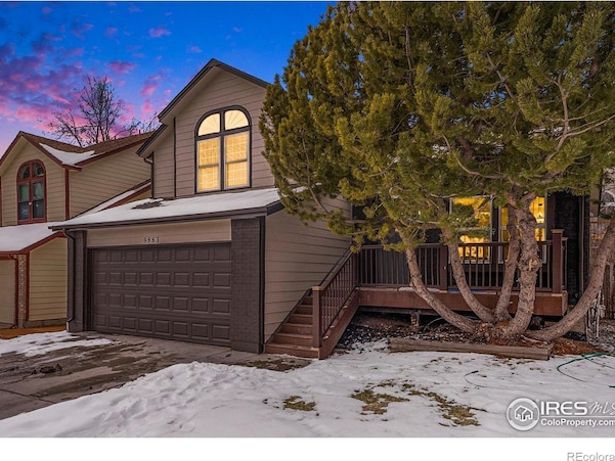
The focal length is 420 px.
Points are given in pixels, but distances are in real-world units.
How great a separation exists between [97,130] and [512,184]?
22.3 meters

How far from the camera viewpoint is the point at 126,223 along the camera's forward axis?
9257 mm

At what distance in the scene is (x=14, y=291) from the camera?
38.6 feet

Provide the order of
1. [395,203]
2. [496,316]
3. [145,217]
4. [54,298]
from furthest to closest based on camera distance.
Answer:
1. [54,298]
2. [145,217]
3. [496,316]
4. [395,203]

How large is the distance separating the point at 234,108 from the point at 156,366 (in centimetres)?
621

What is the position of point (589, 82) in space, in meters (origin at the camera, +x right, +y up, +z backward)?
(3.44, 1.81, -5.08)

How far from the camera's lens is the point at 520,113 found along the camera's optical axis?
18.2 ft

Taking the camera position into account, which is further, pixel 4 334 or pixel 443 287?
pixel 4 334

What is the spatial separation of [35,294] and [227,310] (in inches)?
281

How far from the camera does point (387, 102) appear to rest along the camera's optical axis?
5.13m

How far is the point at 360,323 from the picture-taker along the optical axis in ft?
29.5

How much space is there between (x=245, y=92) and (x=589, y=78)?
7027 mm

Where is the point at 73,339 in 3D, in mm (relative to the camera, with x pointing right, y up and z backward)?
(-5100, -2382, -9016)

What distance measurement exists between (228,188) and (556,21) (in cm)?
729

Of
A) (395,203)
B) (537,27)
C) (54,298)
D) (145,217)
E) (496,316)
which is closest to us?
(537,27)

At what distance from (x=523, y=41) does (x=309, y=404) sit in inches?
181

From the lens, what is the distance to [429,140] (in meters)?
5.37

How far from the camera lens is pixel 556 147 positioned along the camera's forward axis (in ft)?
16.0

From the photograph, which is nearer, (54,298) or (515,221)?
(515,221)

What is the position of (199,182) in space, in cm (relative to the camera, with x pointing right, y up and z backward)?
(-276, 122, -1055)

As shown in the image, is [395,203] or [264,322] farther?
[264,322]

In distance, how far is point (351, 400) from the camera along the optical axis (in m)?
4.74

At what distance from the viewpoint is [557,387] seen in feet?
16.3
